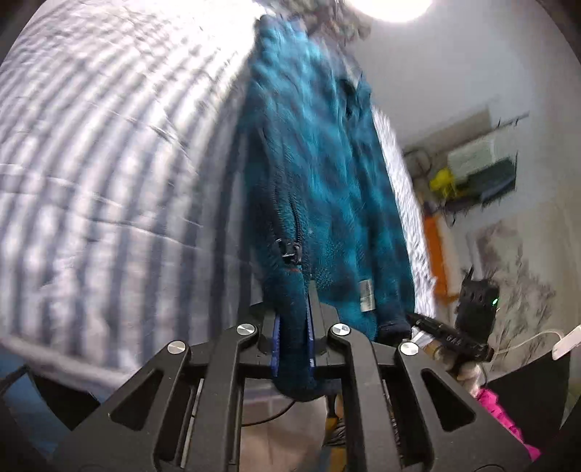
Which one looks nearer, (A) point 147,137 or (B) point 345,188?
(A) point 147,137

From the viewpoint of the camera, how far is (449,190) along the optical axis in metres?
2.18

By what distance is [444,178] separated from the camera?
2.05 metres

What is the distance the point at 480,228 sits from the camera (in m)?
2.60

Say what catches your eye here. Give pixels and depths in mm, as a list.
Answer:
- teal fleece jacket (320,174): 206 mm
- dark zipper (292,252): 119 mm
- orange strip (434,247): 1683 mm
- striped quilt (108,163): 100 mm

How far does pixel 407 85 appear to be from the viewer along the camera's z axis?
1.49m

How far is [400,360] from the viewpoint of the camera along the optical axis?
0.06m

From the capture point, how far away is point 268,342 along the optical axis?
0.08 meters

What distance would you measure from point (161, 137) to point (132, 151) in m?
0.03

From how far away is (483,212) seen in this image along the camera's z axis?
2.56 meters

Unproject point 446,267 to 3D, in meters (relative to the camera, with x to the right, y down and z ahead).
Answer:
(1.314, 0.310, 1.548)

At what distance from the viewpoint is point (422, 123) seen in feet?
6.15

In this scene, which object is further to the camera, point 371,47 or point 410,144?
point 410,144

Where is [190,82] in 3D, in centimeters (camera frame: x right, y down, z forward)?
(-9.5, -14.0, 16.2)

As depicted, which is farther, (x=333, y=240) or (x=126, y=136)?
(x=333, y=240)

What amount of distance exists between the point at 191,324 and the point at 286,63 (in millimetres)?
302

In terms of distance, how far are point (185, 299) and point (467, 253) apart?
3862 mm
